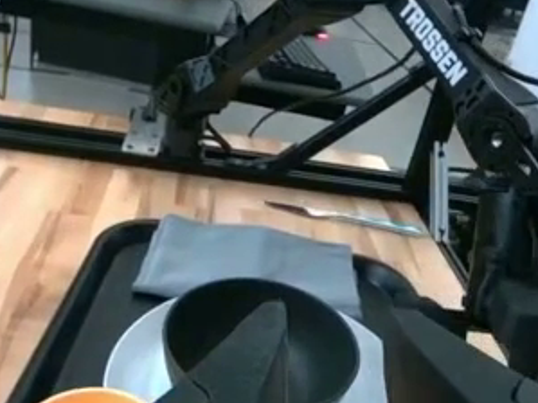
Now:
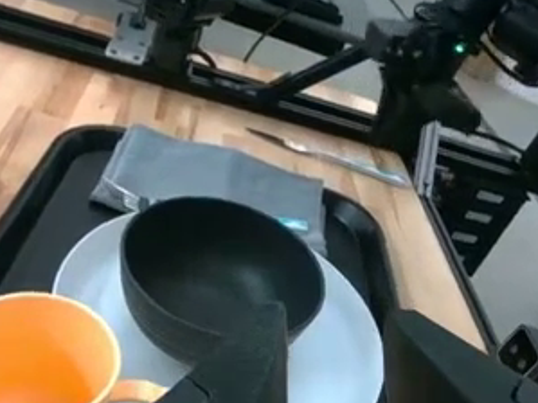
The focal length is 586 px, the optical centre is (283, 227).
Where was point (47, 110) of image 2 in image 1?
[75, 210]
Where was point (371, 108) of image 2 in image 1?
[378, 164]
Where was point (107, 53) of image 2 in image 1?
[123, 148]
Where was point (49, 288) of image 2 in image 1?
[100, 382]
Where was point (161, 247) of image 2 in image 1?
[200, 330]
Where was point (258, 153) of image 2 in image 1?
[281, 226]
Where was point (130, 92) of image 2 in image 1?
[149, 182]
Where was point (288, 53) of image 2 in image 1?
[291, 121]
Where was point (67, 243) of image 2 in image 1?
[114, 336]
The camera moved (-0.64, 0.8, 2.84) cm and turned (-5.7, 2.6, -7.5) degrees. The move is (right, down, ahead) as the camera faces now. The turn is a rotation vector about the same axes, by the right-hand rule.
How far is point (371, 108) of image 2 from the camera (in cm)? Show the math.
Same point in image 1: (378, 164)
Lens distortion: small
Without the rotation = (378, 164) rotated by (5.7, -2.6, 7.5) degrees = (363, 116)
Parallax in x = 363 − 371 = -8 px, too small to triangulate
Depth by eye ≈ 97.0 cm
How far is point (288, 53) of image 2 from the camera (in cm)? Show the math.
Same point in image 1: (291, 121)
Lens distortion: small
Without the rotation = (291, 121) rotated by (5.7, -2.6, 7.5) degrees = (282, 60)
Parallax in y = 60 − 53 = 7 px, too small to triangulate
Depth by eye ≈ 109.8 cm
